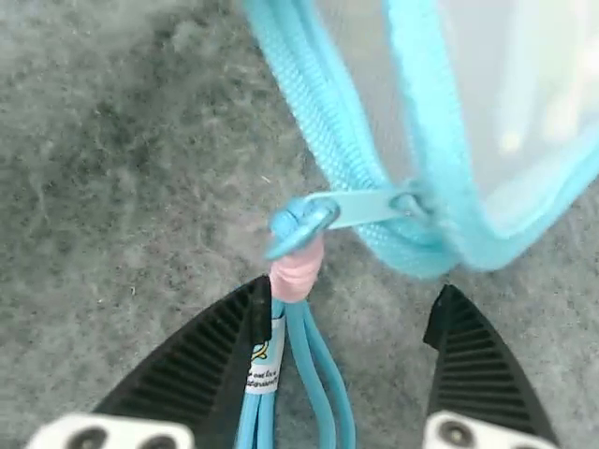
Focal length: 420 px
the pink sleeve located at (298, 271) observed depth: 0.125 meters
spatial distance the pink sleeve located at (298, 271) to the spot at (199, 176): 0.056 meters
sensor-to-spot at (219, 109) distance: 0.157 meters
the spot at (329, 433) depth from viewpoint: 0.157 meters
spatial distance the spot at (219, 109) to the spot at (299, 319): 0.083 meters
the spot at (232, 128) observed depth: 0.158 meters
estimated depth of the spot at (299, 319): 0.152 meters
